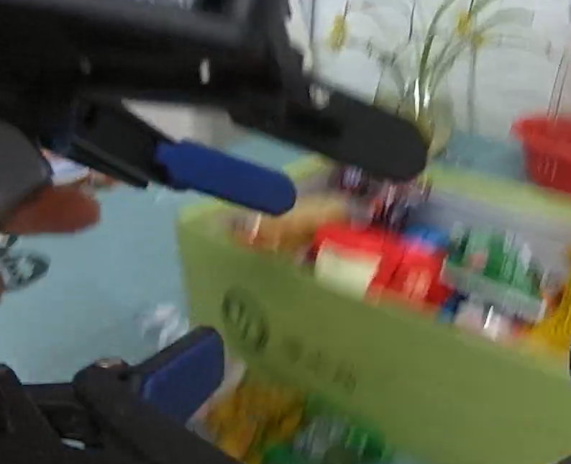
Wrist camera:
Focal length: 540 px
Measured in 3D, the distance from point [331, 370] to the box at [422, 372] is 5.3 cm.
A straight line from point [334, 336] to point [337, 32] would be 54.6 cm long.
Along the camera's viewing axis, point [7, 290] is 39.3 cm out.
Of the box at [422, 372] and point [135, 329], the more remote from the camera is point [135, 329].
Of point [331, 370] and point [337, 32], the camera is farther from point [337, 32].
